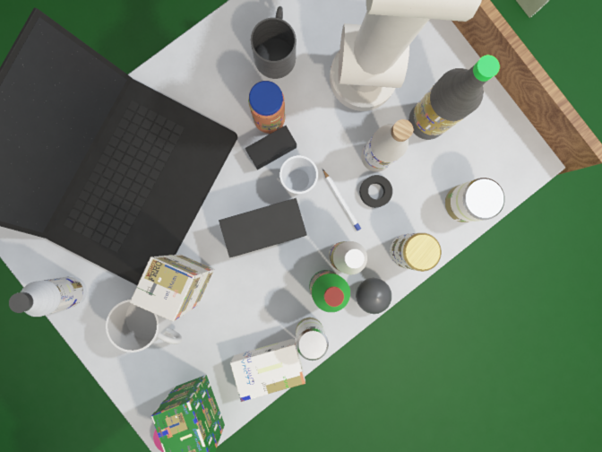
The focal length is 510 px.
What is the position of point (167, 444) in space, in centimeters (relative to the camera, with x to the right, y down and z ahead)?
(-20.5, 33.7, 78.6)

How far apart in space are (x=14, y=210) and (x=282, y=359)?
1.724ft

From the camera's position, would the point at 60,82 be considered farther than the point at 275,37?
No

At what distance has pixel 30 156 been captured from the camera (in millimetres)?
858

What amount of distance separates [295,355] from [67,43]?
2.117 feet

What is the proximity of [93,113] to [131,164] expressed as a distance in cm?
10.9

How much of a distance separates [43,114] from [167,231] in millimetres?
282

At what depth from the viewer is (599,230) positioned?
187.2 cm

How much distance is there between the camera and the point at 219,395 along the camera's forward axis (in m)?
0.951

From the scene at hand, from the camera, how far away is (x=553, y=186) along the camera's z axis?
1.874 meters

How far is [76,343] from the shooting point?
94.9cm

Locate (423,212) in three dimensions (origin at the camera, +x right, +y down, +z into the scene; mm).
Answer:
(237, -27, 972)

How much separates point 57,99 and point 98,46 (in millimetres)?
1142

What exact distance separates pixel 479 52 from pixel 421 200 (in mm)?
310

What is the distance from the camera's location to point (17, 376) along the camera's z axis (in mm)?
1809

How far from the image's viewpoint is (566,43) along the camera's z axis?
6.216 ft

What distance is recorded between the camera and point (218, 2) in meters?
1.872

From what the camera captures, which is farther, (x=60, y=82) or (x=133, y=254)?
(x=133, y=254)

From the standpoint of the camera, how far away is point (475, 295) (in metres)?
1.853

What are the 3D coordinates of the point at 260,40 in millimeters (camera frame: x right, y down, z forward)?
(-76, -349, 956)
